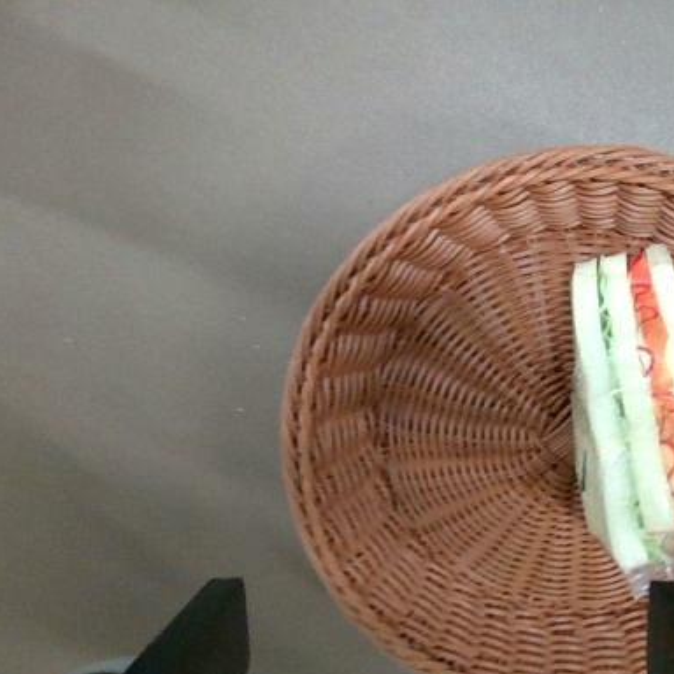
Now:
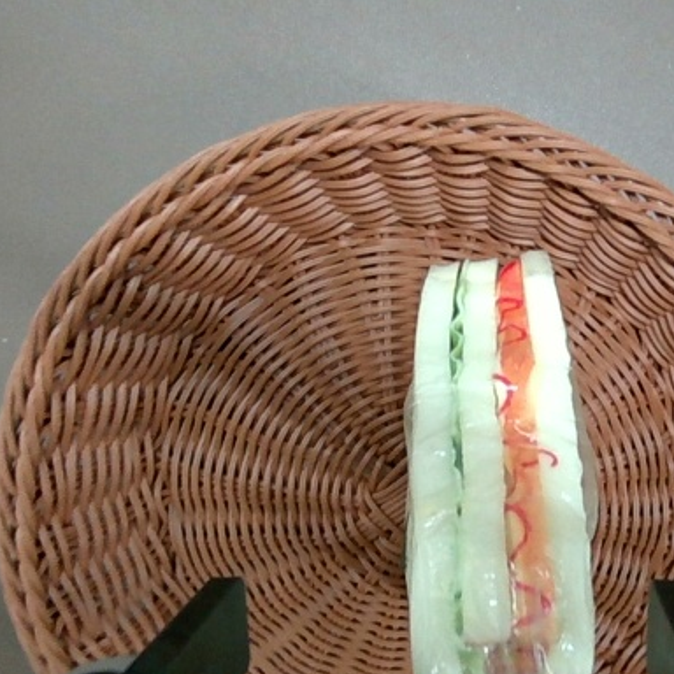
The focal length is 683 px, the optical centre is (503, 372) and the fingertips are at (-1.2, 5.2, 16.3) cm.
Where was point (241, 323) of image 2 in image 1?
[431, 319]
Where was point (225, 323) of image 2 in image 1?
[419, 319]
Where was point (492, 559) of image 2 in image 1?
[658, 477]
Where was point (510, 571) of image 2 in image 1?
[670, 485]
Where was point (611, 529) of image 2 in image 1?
out of view
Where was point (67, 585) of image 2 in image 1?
[334, 519]
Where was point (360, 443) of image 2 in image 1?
[529, 401]
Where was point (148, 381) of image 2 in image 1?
[369, 369]
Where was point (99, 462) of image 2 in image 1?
[343, 431]
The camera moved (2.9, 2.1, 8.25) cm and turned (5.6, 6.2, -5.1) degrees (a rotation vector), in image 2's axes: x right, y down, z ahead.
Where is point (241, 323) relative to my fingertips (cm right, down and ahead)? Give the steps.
Same point in image 1: (431, 319)
Lens distortion: small
Without the rotation = (431, 319) rotated by (-5.6, -6.2, 5.1) degrees = (358, 376)
Shift in x = 358 - 241 = 117 px
Pixels from centre = 358 - 503 = -145 px
Depth = (focal length * move right - pixels from centre * move ahead) / shift = (683 * 2.9 - (-145) * 8.25) / 117 = (1980.7 - (-1196.25)) / 117 = 3176.95 / 117 = 27.2 cm
Right of the camera = (x - centre x) * depth / focal length = (241 - 503) * 27.2 / 683 = -10.4 cm
Down from the camera = (y - centre y) * depth / focal length = (323 - 372) * 27.2 / 683 = -2.0 cm
Offset = (right, down, depth) - fingertips = (-10.4, -2.0, 27.2) - (-1.2, 5.2, 16.3) = (-9.2, -7.2, 10.9) cm
Between the fingers? no
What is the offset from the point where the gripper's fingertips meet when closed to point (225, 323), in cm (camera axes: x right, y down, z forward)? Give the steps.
Same point in image 1: (419, 319)
Lens distortion: small
Without the rotation = (419, 319) rotated by (-5.6, -6.2, 5.1) degrees = (345, 375)
Shift in x = 345 - 225 = 120 px
Pixels from centre = 345 - 503 = -158 px
Depth = (focal length * move right - pixels from centre * move ahead) / shift = (683 * 2.9 - (-158) * 8.25) / 120 = (1980.7 - (-1303.5)) / 120 = 3284.2 / 120 = 27.4 cm
Right of the camera = (x - centre x) * depth / focal length = (225 - 503) * 27.4 / 683 = -11.2 cm
Down from the camera = (y - centre y) * depth / focal length = (323 - 372) * 27.4 / 683 = -2.0 cm
Offset = (right, down, depth) - fingertips = (-11.2, -2.0, 27.4) - (-1.2, 5.2, 16.3) = (-10.0, -7.2, 11.1) cm
Between the fingers? no
